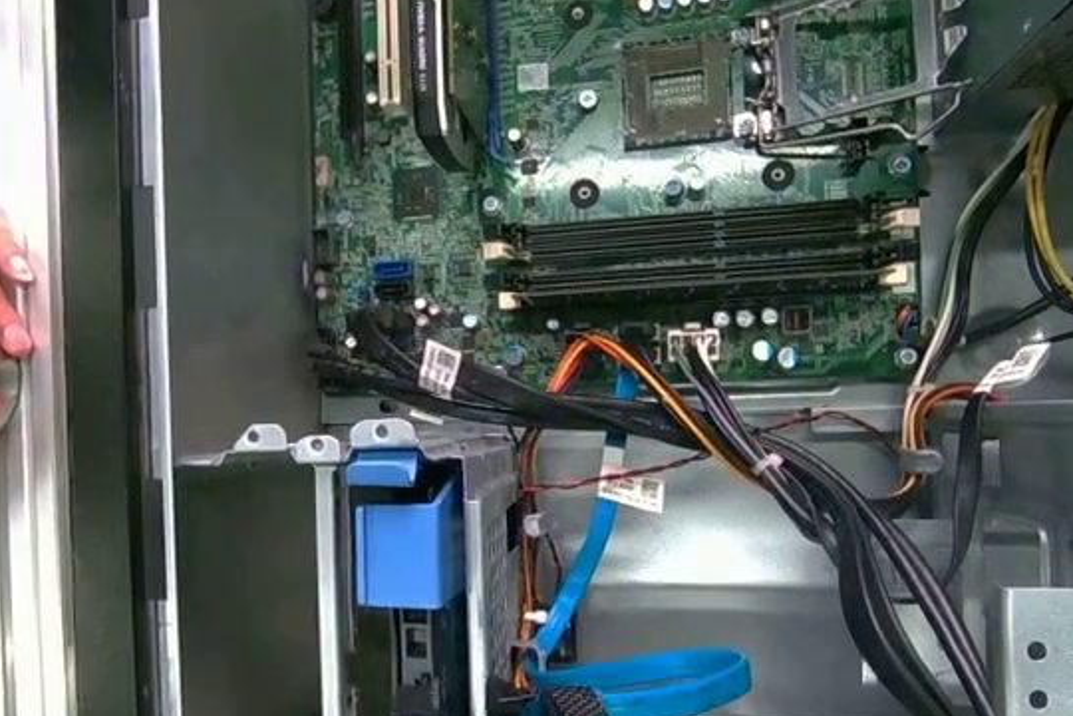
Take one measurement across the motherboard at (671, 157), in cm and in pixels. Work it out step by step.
Physical size ≈ 24.4 cm
Edge pixels: (314, 157), (922, 157)
Size in the image = 922 - 314 = 608 px
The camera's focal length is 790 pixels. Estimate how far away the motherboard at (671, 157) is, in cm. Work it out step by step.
Distance = focal length * physical size / size in the image = 790 * 24.4 / 608 = 31.7 cm
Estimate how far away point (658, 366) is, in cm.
30.8
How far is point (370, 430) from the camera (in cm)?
20.0
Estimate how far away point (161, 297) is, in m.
0.20
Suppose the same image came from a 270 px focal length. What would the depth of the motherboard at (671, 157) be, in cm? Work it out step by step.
Distance = focal length * physical size / size in the image = 270 * 24.4 / 608 = 10.8 cm
